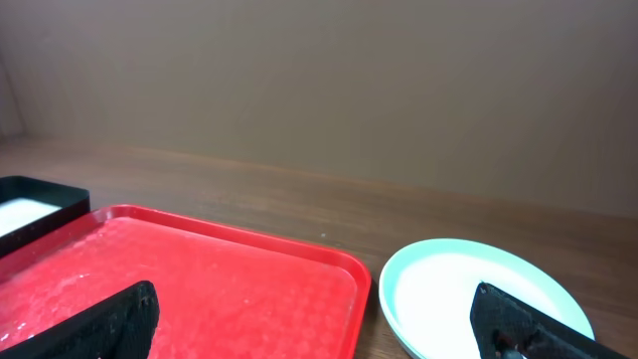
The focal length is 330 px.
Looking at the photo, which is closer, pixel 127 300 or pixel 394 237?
pixel 127 300

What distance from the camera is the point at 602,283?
38.7 cm

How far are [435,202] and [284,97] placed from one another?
0.34 m

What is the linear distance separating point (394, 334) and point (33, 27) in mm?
970

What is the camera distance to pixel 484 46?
495 millimetres

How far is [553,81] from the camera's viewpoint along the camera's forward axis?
1.601 ft

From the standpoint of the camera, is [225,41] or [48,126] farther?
[48,126]

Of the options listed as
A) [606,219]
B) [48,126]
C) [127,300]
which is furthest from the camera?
[48,126]

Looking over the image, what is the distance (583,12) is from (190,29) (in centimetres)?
63.6

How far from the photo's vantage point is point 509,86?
507 mm

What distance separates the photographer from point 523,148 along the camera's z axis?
0.54 m

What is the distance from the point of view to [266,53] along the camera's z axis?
597 millimetres

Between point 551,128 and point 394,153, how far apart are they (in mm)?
246

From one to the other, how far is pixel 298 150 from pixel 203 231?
275mm

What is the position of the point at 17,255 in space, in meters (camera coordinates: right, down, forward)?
(-0.348, 0.088, 0.369)

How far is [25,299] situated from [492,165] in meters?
0.66

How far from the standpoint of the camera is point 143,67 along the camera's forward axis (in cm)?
68.7

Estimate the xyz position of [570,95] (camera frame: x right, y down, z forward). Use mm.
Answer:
(376, -127, 489)

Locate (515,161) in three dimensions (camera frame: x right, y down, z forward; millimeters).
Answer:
(329, -30, 548)

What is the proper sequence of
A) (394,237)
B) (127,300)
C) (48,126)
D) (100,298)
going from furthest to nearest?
(48,126), (394,237), (100,298), (127,300)

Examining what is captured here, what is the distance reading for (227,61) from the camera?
625mm

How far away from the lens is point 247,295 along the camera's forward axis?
1.141 feet

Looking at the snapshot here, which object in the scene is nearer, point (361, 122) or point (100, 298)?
point (100, 298)
